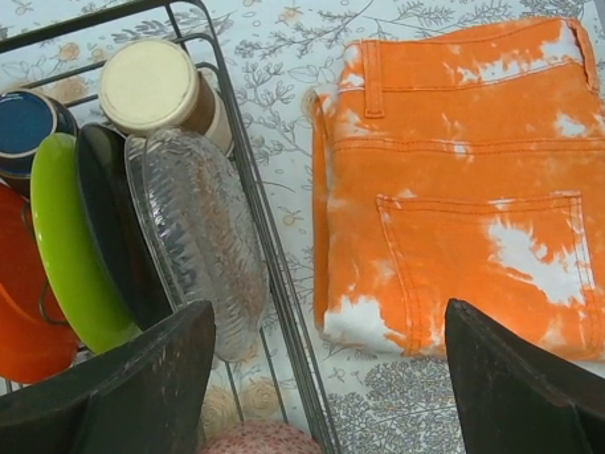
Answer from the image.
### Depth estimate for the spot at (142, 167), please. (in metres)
0.264

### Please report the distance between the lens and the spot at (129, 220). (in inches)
11.7

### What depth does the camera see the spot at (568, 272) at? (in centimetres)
34.0

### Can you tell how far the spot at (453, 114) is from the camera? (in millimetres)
385

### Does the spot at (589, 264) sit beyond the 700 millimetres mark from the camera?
no

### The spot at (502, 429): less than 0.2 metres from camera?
yes

